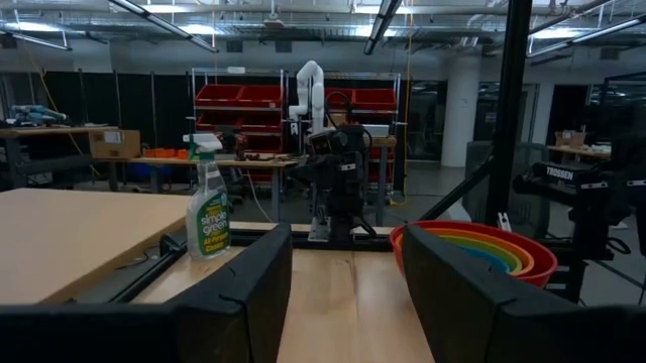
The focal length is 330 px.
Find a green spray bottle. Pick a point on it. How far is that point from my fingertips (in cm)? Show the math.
Where the fingertips would meet: pixel (355, 241), depth ~ 11.0 cm
Green spray bottle: pixel (207, 210), depth ~ 71.9 cm
Ahead = object depth - fingertip depth = 71.9 - 11.0 = 60.9 cm
Right of the fingertips ~ -27.0 cm
Down from the fingertips ~ 3.8 cm
Distance = sqrt(ahead**2 + right**2 + down**2) = sqrt(60.9**2 + (-27.0)**2 + 3.8**2) = 66.7 cm
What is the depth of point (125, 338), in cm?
3.5
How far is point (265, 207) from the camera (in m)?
3.690
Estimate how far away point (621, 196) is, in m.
0.692
